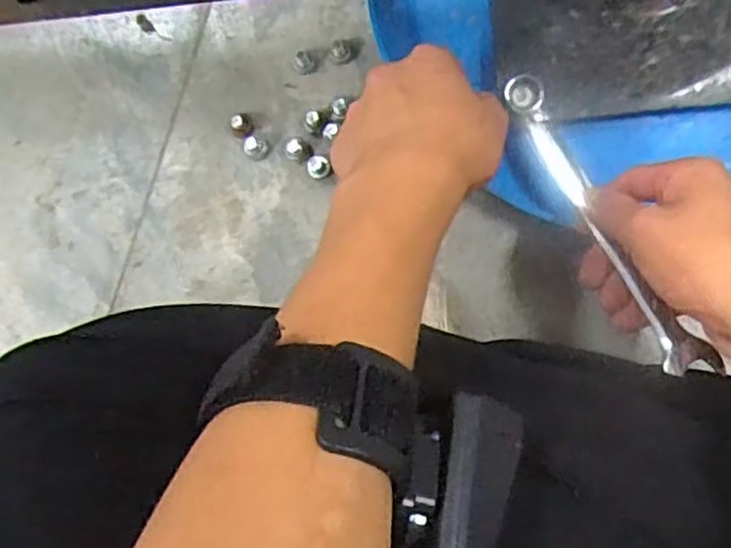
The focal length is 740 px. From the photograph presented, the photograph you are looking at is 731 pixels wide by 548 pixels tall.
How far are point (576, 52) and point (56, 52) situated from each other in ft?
1.037

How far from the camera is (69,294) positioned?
459 millimetres

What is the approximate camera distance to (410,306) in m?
0.253

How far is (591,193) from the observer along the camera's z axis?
1.241ft

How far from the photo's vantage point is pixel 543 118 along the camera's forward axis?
405 mm

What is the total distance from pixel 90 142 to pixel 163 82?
59 mm

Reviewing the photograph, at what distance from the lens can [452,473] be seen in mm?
237

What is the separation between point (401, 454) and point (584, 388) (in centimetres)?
13.3

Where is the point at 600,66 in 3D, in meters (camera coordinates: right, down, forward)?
(0.128, -0.113, 0.406)

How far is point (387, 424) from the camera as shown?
0.212 m

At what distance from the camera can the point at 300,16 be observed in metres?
0.453

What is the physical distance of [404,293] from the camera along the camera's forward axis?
9.84 inches

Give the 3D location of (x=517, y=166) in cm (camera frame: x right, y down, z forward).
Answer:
(8.8, -6.2, 43.0)

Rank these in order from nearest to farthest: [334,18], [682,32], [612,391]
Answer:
[612,391] < [682,32] < [334,18]

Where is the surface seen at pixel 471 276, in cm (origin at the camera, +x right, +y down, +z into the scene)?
(6.2, 0.1, 43.7)

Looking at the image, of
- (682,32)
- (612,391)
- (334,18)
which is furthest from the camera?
(334,18)

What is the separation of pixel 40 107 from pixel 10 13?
10.5cm

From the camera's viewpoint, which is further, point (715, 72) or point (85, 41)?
point (85, 41)

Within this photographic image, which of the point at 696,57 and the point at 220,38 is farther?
the point at 220,38

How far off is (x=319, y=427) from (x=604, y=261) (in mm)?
221

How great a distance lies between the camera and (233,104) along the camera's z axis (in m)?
0.455

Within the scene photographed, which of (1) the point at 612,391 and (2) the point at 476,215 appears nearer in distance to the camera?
(1) the point at 612,391

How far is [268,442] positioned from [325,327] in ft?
0.134
